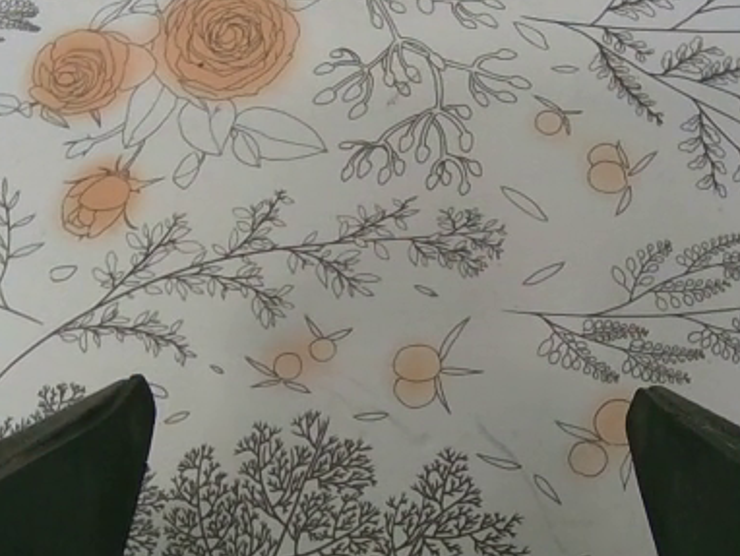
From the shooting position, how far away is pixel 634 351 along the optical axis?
6.82 inches

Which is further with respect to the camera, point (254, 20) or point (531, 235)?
point (254, 20)

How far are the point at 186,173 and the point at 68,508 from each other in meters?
0.105

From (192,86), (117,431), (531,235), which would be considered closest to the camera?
(117,431)

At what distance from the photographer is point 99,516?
125 mm

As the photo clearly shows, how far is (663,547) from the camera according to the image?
127mm

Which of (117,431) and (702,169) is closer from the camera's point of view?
(117,431)

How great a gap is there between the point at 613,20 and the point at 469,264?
0.255 ft

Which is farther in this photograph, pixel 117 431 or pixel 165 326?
pixel 165 326

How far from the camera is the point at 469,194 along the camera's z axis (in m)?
0.189

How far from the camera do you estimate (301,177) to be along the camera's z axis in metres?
0.195

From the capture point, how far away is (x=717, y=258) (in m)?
0.178

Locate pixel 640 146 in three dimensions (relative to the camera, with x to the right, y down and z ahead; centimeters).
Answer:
(6.7, -3.3, 18.8)

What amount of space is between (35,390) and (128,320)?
27mm

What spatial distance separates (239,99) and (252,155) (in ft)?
0.056

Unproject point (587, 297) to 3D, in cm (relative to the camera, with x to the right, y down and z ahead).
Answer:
(5.1, 0.5, 17.8)

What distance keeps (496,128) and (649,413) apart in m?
0.088

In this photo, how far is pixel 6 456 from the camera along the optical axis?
0.103 m

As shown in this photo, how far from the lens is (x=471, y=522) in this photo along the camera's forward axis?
16.5cm

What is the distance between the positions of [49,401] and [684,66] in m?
0.179

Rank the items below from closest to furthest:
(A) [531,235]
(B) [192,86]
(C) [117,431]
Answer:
(C) [117,431]
(A) [531,235]
(B) [192,86]

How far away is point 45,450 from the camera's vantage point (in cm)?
10.6

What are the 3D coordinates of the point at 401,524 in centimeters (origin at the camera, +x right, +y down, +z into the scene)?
(0.7, 5.5, 16.7)
